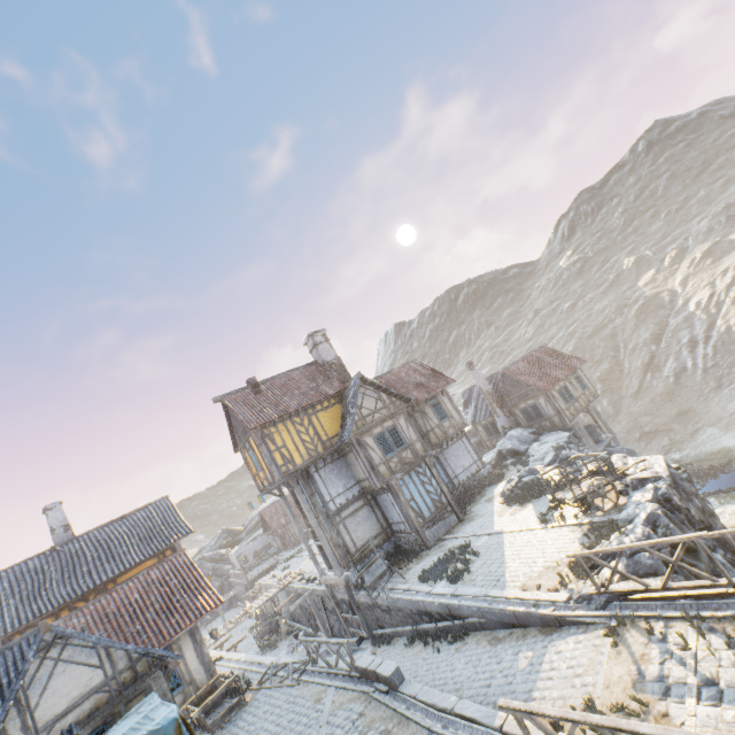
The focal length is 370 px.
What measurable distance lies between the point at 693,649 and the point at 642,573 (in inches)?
108

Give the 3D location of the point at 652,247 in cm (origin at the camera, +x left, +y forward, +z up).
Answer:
(-5552, 7150, 2335)

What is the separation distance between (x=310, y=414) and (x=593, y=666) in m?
16.5

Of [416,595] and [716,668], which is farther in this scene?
[416,595]

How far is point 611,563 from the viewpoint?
9.77m

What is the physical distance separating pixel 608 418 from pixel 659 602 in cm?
4581

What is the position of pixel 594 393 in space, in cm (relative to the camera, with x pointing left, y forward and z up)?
(-1929, 3125, -220)

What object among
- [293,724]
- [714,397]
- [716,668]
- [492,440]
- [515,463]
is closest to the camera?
[716,668]

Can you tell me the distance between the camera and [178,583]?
17.6m

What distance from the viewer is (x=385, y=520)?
70.4ft

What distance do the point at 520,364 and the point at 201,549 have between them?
6125 cm

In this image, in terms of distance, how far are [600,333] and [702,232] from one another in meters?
23.0

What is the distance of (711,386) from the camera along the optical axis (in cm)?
3841

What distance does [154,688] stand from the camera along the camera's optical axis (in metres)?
11.1

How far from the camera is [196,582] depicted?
1773 centimetres

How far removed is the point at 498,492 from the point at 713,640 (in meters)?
15.4

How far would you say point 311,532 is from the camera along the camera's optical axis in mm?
22141

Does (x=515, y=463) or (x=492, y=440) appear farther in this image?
(x=492, y=440)

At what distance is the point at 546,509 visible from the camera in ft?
52.2

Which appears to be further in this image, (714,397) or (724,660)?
(714,397)

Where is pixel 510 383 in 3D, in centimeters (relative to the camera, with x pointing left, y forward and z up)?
(-1176, 3023, -128)

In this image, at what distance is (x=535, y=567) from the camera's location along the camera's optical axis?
12.1 meters

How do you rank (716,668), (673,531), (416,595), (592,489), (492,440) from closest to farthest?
(716,668), (673,531), (592,489), (416,595), (492,440)
